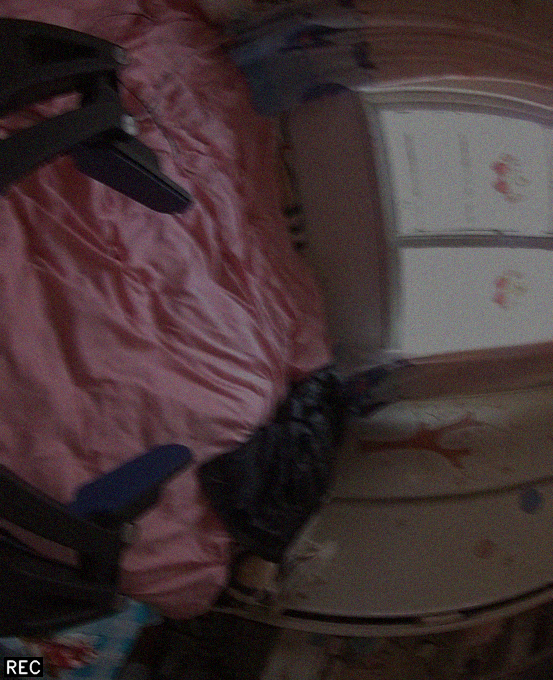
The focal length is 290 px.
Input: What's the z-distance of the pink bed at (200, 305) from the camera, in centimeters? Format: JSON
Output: {"value_cm": 62.9}
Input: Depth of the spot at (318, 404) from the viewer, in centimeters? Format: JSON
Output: {"value_cm": 112.0}
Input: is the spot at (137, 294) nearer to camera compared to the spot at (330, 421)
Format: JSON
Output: {"value": true}
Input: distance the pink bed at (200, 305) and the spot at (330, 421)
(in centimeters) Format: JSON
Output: {"value_cm": 75.9}
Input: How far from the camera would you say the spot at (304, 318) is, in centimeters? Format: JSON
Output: {"value_cm": 112.4}
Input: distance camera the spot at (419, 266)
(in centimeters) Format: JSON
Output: {"value_cm": 125.2}
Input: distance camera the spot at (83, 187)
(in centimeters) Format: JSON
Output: {"value_cm": 30.7}
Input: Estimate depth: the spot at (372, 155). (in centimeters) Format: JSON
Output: {"value_cm": 98.4}
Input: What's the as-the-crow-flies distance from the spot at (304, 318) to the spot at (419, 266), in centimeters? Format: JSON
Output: {"value_cm": 65.9}
